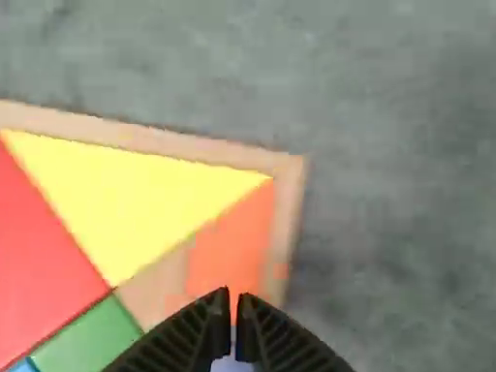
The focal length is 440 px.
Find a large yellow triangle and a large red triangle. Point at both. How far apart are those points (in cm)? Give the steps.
Large yellow triangle: at (131, 200), depth ≈ 15.5 cm
Large red triangle: at (19, 252), depth ≈ 15.0 cm
Gap in the image plane ≈ 4.1 cm
Depth gap = 15.5 − 15.0 = 0.5 cm
Distance = √(gap in the image plane² + depth gap²) = √(4.1² + 0.5²) = 4.1 cm
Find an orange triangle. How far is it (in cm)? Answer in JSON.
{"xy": [232, 246], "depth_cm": 16.0}
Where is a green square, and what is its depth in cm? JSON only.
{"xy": [88, 344], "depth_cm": 15.3}
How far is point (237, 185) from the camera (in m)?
0.160
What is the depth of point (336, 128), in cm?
17.3
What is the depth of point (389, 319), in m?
0.173
